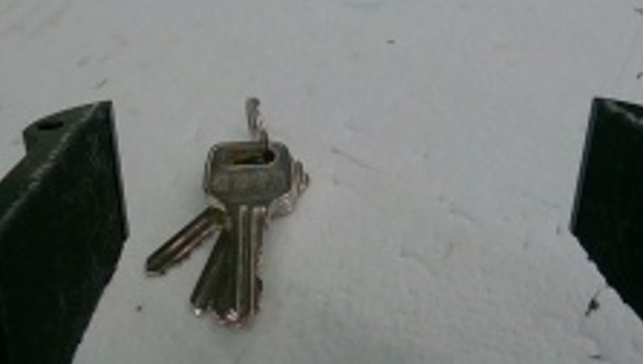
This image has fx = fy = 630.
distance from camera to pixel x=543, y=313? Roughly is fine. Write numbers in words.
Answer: One hundred fifty-one millimetres
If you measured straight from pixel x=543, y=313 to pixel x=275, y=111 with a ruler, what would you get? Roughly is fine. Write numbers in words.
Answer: Ninety-six millimetres
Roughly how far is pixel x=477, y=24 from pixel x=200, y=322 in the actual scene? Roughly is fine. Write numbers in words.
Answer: One hundred thirty-nine millimetres
